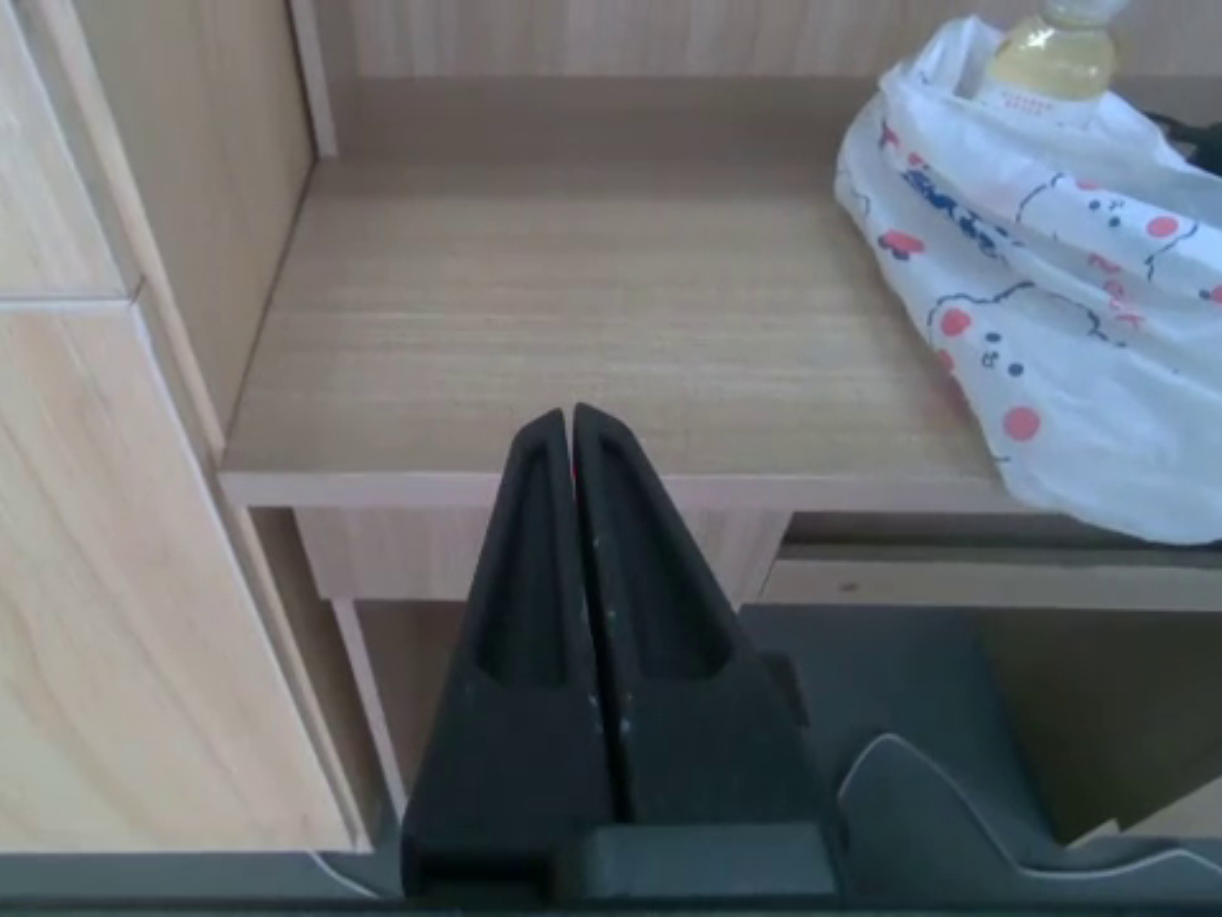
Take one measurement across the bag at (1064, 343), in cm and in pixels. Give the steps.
True span ≈ 16.6 cm
Opposite edges: (996, 459), (1176, 154)
Span in the image = √((1176 − 996)² + (459 − 154)²) = 354 px
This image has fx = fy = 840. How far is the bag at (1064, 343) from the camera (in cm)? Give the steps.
Depth = focal length × true span ÷ span in the image = 840 × 16.6 ÷ 354 = 39.4 cm
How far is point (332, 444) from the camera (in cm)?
45.3
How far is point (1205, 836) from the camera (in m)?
1.012
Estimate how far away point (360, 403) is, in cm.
47.1
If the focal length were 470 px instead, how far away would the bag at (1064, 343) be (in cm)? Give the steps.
Depth = focal length × true span ÷ span in the image = 470 × 16.6 ÷ 354 = 22.0 cm
